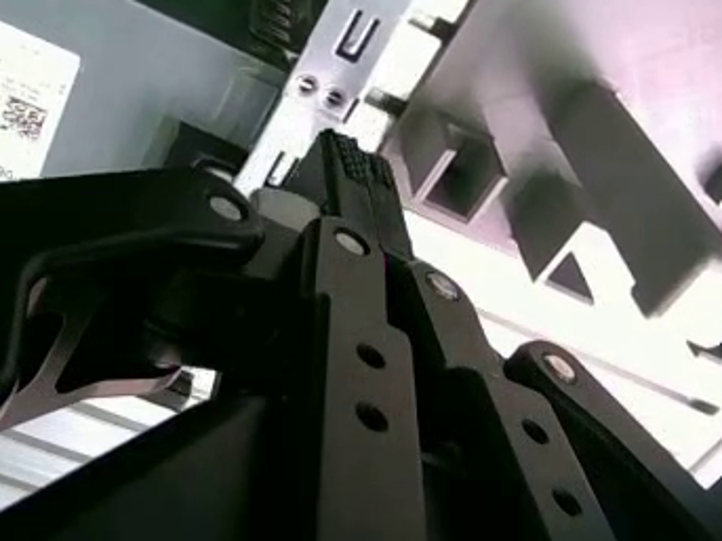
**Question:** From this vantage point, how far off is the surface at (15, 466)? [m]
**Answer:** Maybe 0.484 meters.

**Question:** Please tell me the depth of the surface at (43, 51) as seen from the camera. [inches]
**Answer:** 7.5 inches.

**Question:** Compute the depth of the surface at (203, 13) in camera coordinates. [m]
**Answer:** About 0.200 meters.

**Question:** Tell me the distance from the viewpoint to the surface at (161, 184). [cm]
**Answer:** Estimated at 11.2 centimeters.

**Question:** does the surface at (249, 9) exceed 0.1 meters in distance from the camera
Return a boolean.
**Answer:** true

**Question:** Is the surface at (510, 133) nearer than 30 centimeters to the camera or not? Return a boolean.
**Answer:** false

